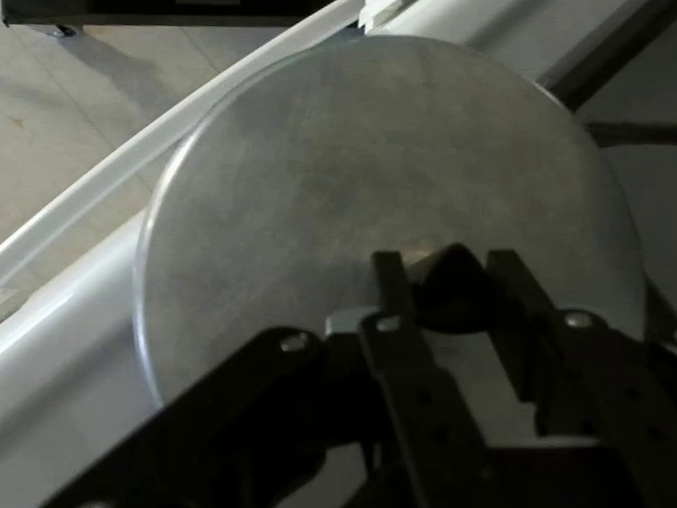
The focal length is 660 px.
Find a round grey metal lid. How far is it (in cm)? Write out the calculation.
Position in the image: (384, 148)
Edge pixels: (142, 236), (608, 170)
Span in pixels = sqrt((608 - 142)^2 + (236 - 170)^2) = 471 px
Actual span: about 13.7 cm
Depth = focal length * actual span / span in pixels = 660 * 13.7 / 471 = 19.2 cm
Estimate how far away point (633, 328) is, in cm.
19.4
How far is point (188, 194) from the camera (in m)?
0.182
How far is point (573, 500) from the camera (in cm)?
8.5
